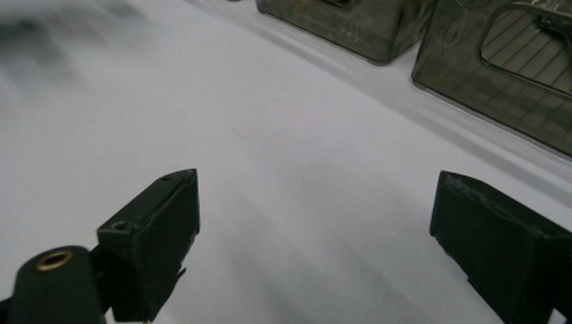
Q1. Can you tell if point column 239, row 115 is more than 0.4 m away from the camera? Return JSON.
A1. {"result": false}

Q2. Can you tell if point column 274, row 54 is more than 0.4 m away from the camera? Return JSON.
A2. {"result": false}

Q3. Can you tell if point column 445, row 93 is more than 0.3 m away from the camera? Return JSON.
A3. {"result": false}

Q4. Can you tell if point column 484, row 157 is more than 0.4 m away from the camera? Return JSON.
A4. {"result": false}

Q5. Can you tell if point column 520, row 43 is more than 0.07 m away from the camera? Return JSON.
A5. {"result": true}

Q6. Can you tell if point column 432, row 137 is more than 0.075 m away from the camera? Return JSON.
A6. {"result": true}

